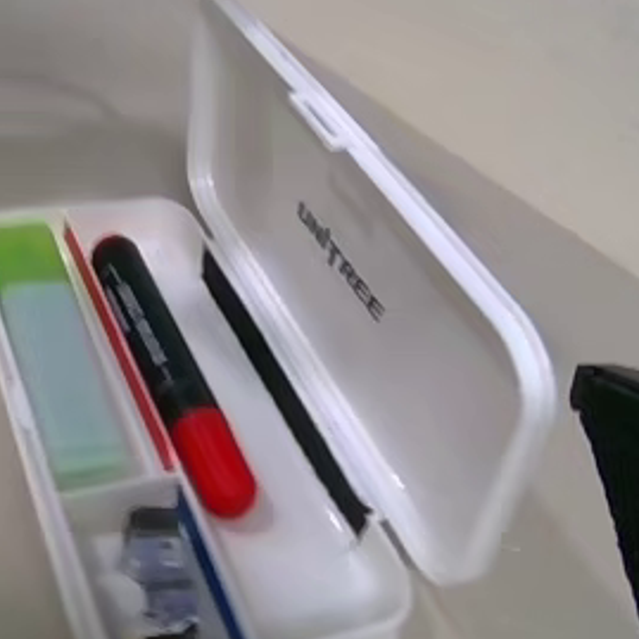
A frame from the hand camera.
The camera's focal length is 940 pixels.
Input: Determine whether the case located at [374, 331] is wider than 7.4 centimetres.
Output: Yes
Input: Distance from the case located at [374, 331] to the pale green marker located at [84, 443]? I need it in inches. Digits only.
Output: 3.5
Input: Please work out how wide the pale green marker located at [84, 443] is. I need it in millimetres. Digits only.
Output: 25
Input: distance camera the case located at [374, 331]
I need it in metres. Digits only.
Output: 0.261
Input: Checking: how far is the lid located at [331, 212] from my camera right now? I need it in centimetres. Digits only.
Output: 27.2
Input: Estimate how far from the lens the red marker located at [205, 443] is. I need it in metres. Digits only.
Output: 0.267
